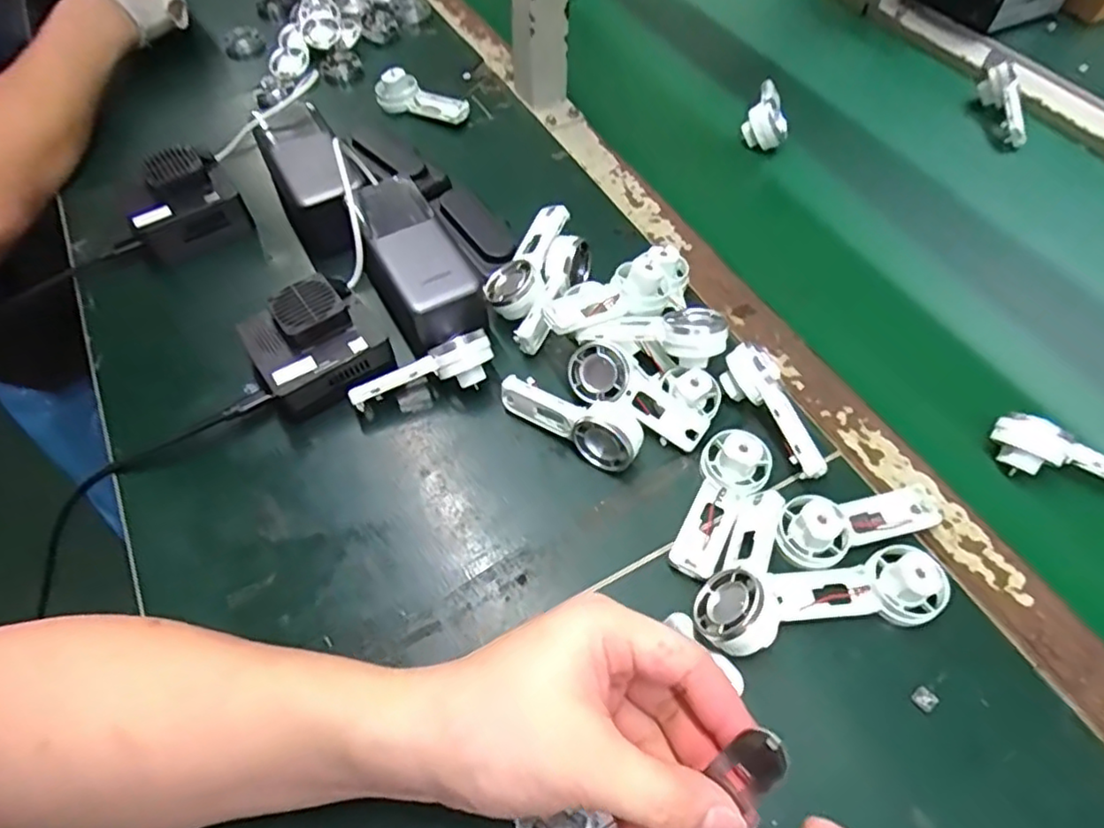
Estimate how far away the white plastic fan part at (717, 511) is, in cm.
36.8
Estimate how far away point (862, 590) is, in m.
0.318
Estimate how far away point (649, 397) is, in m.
0.395
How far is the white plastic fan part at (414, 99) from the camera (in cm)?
58.8
